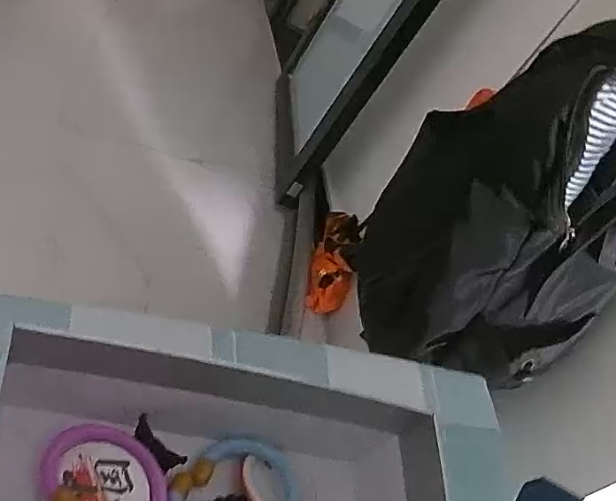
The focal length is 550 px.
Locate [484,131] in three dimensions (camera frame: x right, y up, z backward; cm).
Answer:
(17.2, 12.0, -50.0)

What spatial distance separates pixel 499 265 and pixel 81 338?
0.389 m

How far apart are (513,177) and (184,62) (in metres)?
1.185

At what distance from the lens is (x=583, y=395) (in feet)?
1.588

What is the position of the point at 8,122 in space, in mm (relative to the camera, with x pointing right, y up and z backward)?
(-543, 275, -919)

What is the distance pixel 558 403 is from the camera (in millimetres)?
509

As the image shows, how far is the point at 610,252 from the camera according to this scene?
1.374ft

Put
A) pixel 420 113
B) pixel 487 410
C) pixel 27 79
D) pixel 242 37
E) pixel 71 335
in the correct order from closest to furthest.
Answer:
pixel 71 335 → pixel 487 410 → pixel 420 113 → pixel 27 79 → pixel 242 37

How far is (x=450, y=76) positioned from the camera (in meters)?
0.835

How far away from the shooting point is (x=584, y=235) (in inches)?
16.69

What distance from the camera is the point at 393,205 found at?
0.630 metres

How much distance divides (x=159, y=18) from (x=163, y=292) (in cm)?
108.9

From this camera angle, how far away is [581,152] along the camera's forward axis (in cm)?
34.3

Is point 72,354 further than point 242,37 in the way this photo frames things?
No

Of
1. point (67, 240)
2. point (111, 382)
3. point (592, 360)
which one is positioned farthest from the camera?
point (67, 240)

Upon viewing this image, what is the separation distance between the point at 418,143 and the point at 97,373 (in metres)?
0.540

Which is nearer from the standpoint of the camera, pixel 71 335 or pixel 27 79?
pixel 71 335

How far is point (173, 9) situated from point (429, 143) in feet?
4.432

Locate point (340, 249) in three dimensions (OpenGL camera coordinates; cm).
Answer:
(5.4, 0.3, -92.3)

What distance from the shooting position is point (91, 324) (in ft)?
0.779

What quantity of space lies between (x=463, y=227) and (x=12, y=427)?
0.397 m

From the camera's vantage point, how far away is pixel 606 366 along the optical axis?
0.470 meters

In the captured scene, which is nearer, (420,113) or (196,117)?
(420,113)
